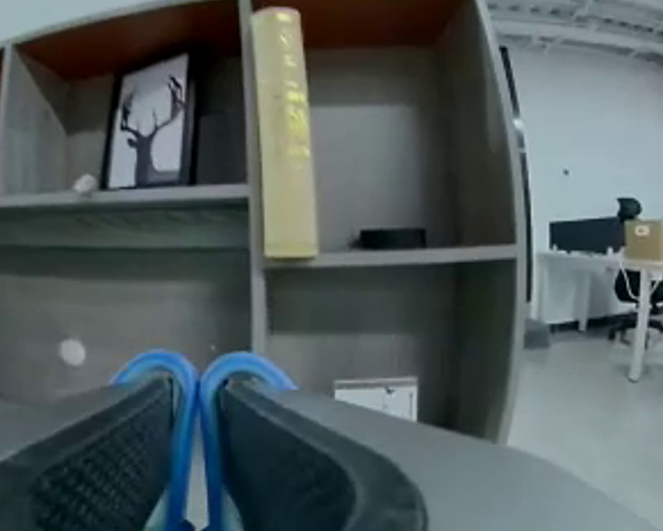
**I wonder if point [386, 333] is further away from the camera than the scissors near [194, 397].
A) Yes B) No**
A

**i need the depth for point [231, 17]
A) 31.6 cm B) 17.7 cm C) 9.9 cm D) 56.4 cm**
A

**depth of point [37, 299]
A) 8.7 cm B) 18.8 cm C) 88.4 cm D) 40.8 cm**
D

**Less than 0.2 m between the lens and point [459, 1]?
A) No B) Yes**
A

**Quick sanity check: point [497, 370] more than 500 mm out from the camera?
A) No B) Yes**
A

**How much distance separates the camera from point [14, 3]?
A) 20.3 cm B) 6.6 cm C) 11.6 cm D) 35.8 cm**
D

